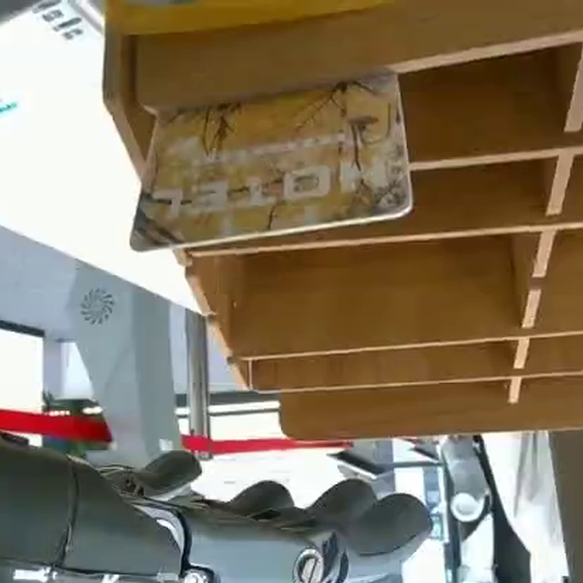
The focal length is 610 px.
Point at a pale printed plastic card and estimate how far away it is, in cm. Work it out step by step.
Location: (278, 167)
Opposite edges: (143, 181), (406, 144)
Size in the image = sqrt((406 - 143)^2 + (181 - 144)^2) = 266 px
Actual size ≈ 5.6 cm
Depth = focal length * actual size / size in the image = 610 * 5.6 / 266 = 12.8 cm
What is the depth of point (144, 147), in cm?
14.7
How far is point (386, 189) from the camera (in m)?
0.116
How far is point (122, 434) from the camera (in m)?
1.460
